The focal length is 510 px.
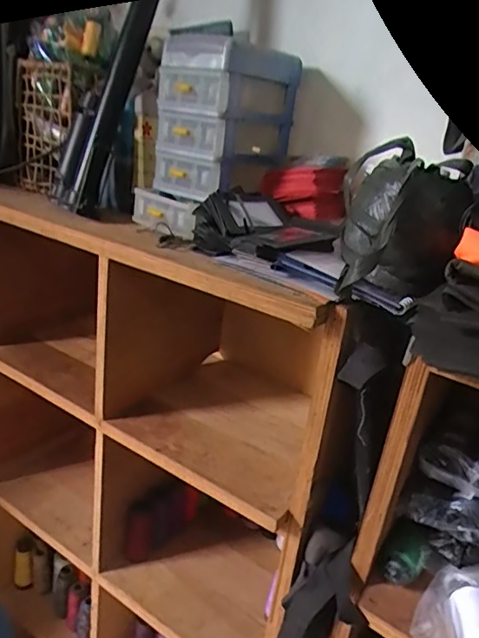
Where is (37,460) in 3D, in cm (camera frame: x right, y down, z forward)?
(-45.7, 32.1, 115.9)

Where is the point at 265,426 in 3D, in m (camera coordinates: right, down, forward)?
(0.042, 0.177, 0.839)

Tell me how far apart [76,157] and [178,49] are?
217 mm

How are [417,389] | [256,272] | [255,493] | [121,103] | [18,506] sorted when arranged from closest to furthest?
[417,389]
[256,272]
[255,493]
[121,103]
[18,506]

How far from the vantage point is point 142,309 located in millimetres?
810

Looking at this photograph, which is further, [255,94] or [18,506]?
[18,506]

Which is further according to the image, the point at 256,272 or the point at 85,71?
the point at 85,71

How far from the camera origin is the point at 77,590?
108.1 cm

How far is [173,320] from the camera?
2.882 ft

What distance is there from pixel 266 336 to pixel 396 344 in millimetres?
522

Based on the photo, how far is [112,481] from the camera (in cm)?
86.2

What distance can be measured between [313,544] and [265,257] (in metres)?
0.38

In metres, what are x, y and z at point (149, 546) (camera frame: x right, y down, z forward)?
(-0.166, 0.422, 0.947)

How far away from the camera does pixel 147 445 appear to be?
0.76 meters

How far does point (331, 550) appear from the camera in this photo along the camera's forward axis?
65.9cm

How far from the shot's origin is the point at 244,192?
0.77m

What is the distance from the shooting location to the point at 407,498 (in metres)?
0.61

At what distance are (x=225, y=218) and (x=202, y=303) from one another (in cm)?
25.7

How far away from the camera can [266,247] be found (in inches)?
23.14

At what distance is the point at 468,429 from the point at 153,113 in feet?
2.06

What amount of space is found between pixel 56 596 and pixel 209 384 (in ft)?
2.00

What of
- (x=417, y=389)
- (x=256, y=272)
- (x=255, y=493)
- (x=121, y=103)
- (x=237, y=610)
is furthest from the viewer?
(x=237, y=610)
